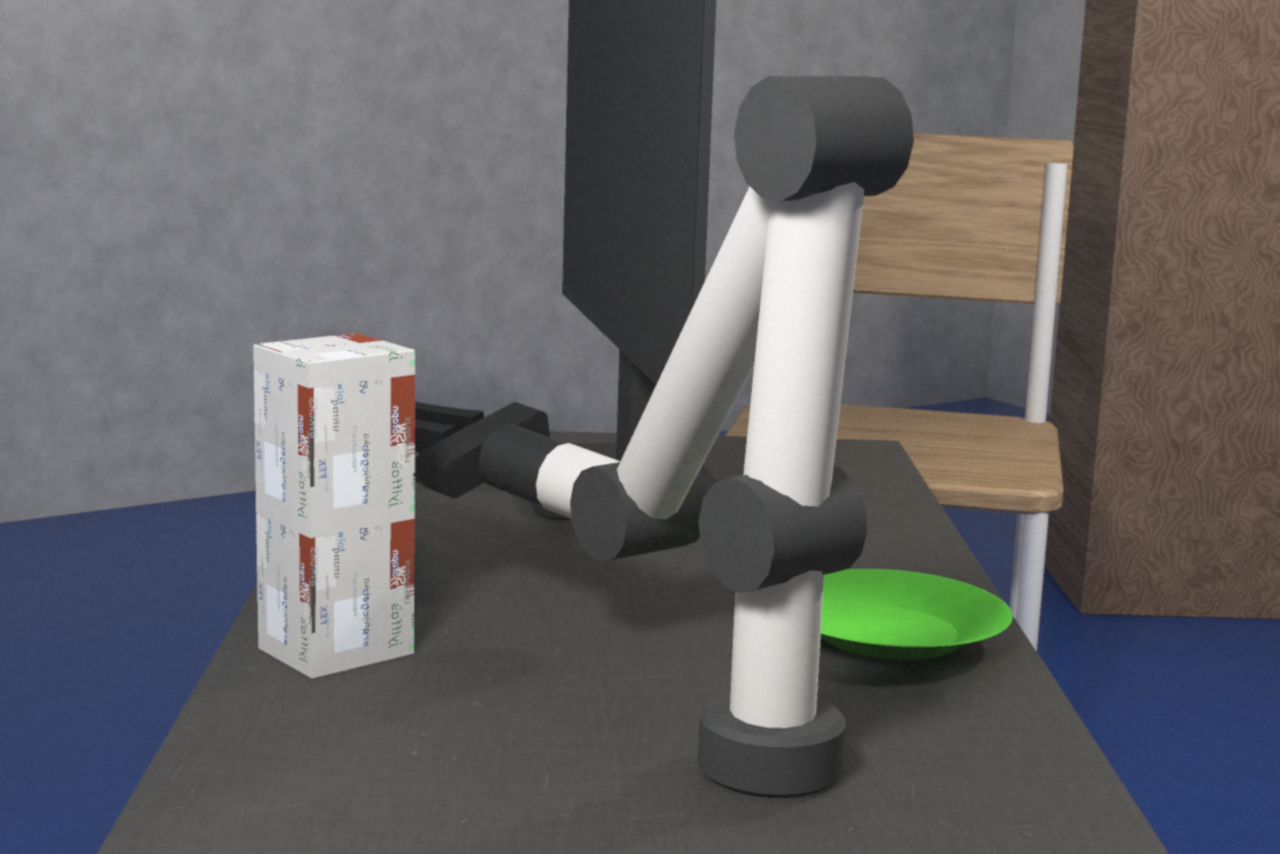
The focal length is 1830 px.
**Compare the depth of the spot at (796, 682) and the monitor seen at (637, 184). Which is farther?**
The monitor seen at (637, 184).

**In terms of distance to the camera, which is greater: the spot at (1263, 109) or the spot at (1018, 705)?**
The spot at (1263, 109).

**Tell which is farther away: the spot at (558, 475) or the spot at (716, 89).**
The spot at (716, 89).

